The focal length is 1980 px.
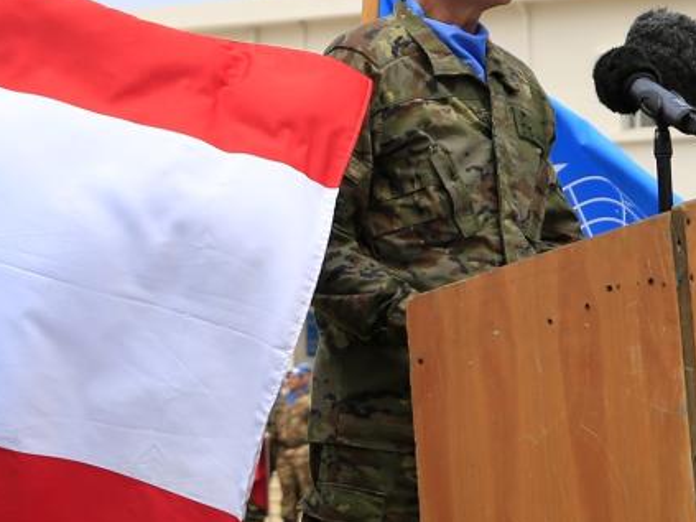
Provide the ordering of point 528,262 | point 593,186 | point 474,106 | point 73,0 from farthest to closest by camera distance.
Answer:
1. point 593,186
2. point 73,0
3. point 474,106
4. point 528,262

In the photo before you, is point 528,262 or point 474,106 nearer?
point 528,262

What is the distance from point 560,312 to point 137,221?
1.27 metres

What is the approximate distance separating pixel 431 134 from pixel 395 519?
2.62 feet

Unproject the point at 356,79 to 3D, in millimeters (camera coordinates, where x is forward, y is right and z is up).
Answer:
(4229, 18, 386)

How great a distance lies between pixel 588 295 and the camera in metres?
3.48

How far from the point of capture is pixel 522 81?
4.30m

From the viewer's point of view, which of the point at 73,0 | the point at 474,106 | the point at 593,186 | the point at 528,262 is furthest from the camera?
the point at 593,186

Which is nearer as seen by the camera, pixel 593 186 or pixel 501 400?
pixel 501 400

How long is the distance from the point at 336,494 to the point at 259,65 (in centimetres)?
129

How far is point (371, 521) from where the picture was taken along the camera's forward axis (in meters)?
3.89

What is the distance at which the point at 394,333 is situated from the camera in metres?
3.89

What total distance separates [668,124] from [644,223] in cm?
23

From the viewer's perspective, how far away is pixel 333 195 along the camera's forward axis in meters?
4.29

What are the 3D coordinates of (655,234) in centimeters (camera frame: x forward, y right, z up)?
(341, 53, 5)

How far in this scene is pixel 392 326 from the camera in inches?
152

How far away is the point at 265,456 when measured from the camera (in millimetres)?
21826

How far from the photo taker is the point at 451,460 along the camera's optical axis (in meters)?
3.59

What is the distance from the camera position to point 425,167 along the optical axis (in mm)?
4063

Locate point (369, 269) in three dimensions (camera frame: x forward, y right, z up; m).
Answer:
(4.02, 0.04, -0.02)

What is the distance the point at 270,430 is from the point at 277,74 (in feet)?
54.5

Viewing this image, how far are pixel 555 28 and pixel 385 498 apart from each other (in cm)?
2257

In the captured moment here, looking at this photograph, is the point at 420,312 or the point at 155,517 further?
the point at 155,517
